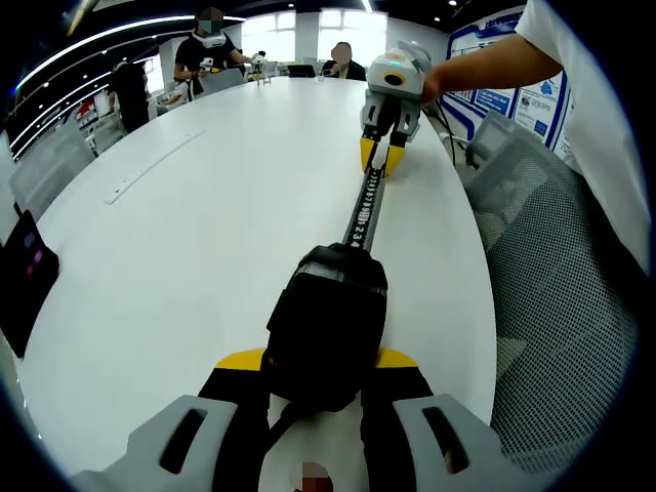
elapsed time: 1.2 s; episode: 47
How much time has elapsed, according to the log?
The elapsed time is 1.2 s.

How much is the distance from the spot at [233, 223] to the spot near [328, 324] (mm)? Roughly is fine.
It's about 186 millimetres.

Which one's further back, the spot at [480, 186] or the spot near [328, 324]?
The spot at [480, 186] is further.

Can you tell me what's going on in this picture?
Two grippers with yellow-tipped jaws are at work on a dark numbered strip stretched over a white table, with people and chairs around the room.

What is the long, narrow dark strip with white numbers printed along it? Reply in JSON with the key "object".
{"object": "measuring tape"}

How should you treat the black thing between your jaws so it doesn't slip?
Grip it firmly and move slowly.

